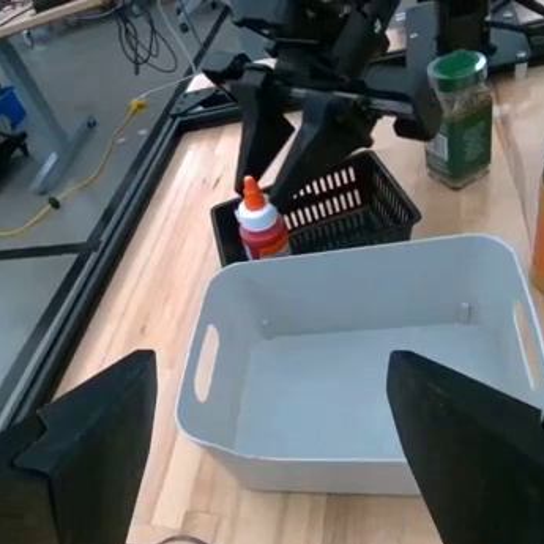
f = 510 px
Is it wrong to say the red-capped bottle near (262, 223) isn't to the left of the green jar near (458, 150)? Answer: Yes.
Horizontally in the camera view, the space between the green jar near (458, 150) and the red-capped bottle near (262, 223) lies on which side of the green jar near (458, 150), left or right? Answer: Left.
